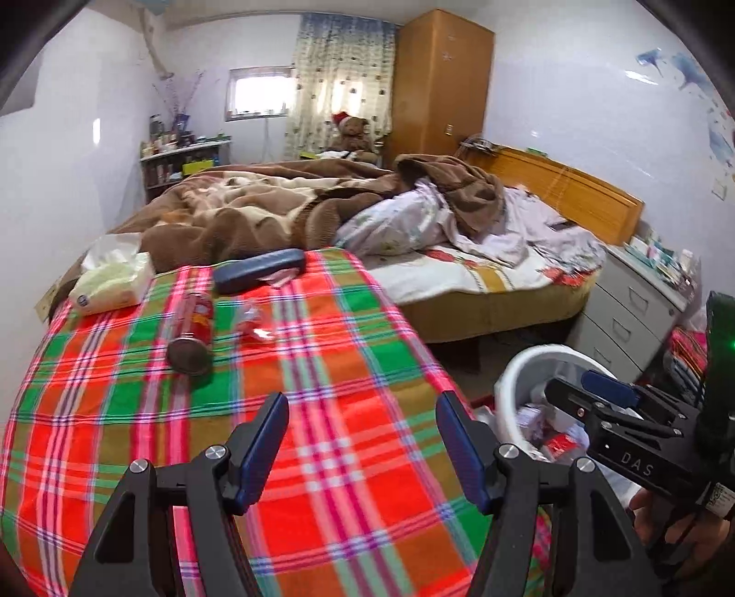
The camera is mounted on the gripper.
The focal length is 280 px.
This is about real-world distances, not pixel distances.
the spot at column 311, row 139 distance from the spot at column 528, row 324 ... 235 centimeters
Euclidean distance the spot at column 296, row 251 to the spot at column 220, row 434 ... 30 centimeters
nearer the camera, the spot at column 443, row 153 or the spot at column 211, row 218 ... The spot at column 211, row 218
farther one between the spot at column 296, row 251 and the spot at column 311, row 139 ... The spot at column 311, row 139
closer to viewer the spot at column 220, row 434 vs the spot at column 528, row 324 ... The spot at column 220, row 434
